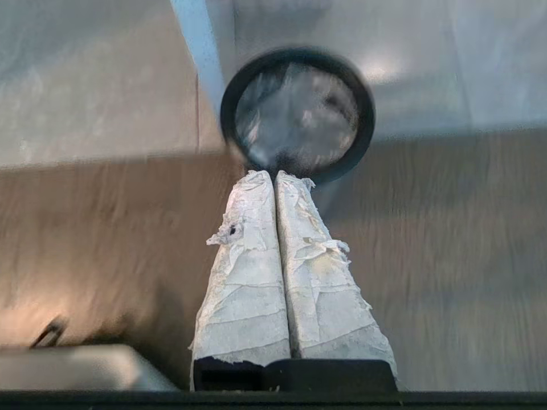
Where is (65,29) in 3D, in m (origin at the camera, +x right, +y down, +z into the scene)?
(-0.566, -0.477, 0.948)

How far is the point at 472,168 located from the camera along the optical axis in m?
0.855

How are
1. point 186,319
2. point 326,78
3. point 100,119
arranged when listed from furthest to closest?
1. point 100,119
2. point 186,319
3. point 326,78

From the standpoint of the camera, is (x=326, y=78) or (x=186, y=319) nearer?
(x=326, y=78)

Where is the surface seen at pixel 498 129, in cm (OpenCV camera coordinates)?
(51.0, -17.2, 88.3)

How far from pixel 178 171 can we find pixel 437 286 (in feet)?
2.008

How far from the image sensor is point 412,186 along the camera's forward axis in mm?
848

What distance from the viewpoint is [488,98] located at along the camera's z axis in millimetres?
903

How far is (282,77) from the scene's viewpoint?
54.2 centimetres

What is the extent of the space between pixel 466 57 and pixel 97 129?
0.918 metres

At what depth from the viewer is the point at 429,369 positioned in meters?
0.748

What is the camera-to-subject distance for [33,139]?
0.867 m

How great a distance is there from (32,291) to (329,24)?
0.964 metres

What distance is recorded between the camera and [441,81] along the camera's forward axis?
913mm

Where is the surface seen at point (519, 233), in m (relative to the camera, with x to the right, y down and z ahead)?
(0.518, 0.060, 0.824)

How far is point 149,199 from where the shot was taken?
82.5cm

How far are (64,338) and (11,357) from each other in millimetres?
263

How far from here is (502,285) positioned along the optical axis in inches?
31.29

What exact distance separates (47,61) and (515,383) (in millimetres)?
1302

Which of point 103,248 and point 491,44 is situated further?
point 491,44

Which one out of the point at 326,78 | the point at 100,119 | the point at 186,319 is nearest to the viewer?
the point at 326,78

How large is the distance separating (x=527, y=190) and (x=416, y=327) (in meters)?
0.390

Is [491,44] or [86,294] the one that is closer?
[86,294]
